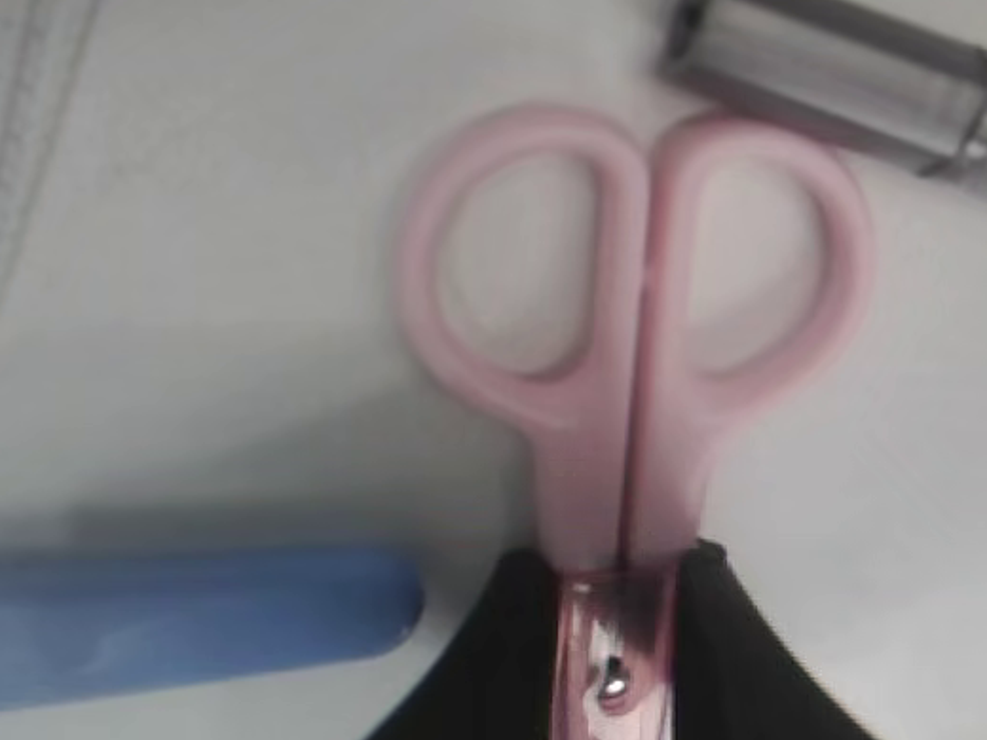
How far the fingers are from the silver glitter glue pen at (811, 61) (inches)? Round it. Approx. 3 in.
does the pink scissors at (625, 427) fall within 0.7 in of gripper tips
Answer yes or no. No.
